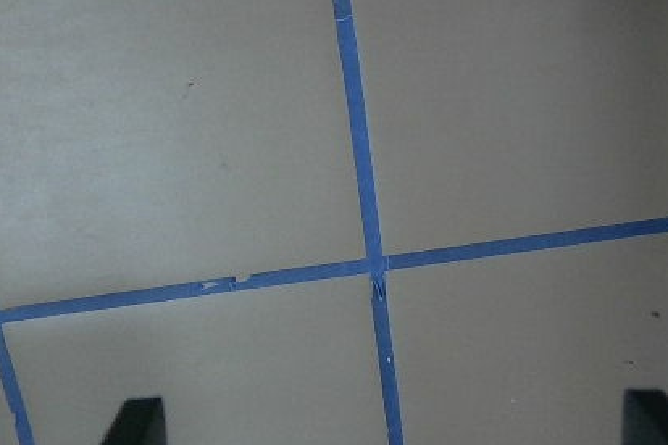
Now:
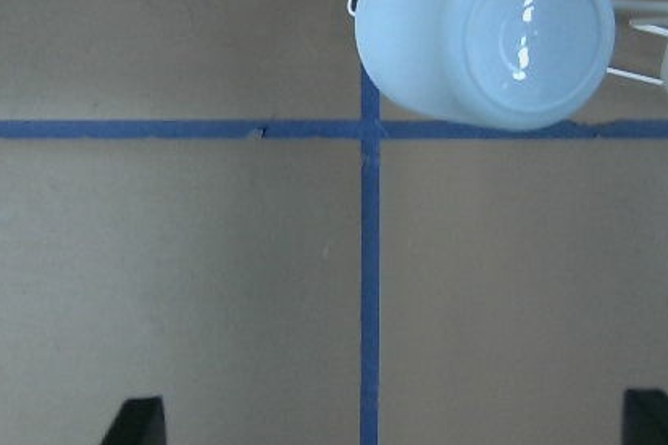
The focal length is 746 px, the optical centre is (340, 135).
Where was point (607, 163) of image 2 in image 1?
out of view
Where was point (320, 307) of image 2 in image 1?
out of view
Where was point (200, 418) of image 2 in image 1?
[601, 114]
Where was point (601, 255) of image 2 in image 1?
out of view
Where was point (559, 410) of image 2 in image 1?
out of view
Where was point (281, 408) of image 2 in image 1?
out of view
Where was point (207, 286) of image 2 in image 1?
out of view
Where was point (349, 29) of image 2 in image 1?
out of view
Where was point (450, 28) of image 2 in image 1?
out of view
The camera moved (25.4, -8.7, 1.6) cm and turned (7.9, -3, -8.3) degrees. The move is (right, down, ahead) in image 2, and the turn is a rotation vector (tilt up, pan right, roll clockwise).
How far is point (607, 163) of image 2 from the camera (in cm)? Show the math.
Same point in image 1: out of view, so can't triangulate
Depth ≈ 38.6 cm
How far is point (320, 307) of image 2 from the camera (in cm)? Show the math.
Same point in image 1: out of view, so can't triangulate
Depth ≈ 40.5 cm
